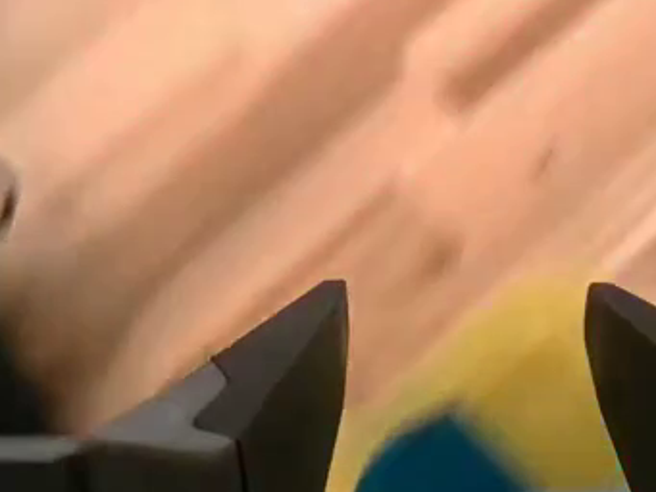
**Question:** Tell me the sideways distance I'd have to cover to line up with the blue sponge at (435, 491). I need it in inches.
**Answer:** Left 0.2 inches.

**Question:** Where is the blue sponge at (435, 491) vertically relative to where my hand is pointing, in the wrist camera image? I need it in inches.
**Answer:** Down 4.7 inches.

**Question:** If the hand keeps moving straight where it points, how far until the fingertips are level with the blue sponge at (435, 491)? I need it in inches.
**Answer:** 3.2 inches.

